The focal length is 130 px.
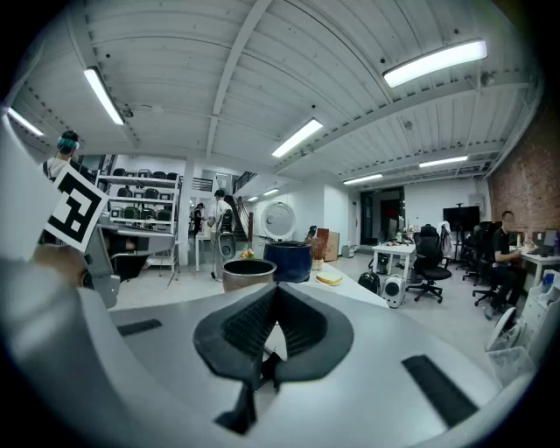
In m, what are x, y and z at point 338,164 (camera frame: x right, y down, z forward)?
(1.698, -1.566, 3.475)

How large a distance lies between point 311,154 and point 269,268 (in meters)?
2.841

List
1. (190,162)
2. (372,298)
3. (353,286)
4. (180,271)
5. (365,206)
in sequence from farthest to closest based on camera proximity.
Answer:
(365,206)
(190,162)
(180,271)
(353,286)
(372,298)

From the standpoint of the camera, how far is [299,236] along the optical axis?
4566 mm

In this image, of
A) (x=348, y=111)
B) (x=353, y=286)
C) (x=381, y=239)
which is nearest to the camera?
(x=353, y=286)

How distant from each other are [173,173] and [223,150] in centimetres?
133.2

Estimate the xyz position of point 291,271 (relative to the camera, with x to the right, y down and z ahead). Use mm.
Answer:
(63, 261, 630)

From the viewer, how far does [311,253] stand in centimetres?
70.7

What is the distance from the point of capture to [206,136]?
2.387 m

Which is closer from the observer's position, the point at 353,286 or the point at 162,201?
the point at 353,286

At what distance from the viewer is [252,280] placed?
42.8 cm

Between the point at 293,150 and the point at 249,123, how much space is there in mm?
1221

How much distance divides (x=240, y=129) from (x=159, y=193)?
7.033ft

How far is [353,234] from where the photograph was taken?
4.645 meters

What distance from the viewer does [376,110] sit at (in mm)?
1400

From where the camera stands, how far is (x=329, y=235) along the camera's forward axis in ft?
11.887

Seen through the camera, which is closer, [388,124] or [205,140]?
[388,124]

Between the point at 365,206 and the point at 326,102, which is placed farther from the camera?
the point at 365,206

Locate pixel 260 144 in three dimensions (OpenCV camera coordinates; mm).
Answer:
(-431, -1702, 2778)

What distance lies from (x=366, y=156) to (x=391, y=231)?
1957mm

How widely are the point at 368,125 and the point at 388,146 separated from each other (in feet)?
3.861

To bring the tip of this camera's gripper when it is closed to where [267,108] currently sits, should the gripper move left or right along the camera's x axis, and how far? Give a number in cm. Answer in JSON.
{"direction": "left", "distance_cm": 18.0}

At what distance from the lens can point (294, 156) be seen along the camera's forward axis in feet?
10.381

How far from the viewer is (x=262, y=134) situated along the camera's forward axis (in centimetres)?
239.0

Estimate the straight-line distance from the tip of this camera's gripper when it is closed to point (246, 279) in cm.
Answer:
37.0

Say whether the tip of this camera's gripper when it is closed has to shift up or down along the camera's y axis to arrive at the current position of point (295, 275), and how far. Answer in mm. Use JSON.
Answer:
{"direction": "down", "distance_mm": 229}

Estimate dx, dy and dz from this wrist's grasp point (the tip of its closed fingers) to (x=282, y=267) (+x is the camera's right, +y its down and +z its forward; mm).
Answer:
(22, 184, 523)
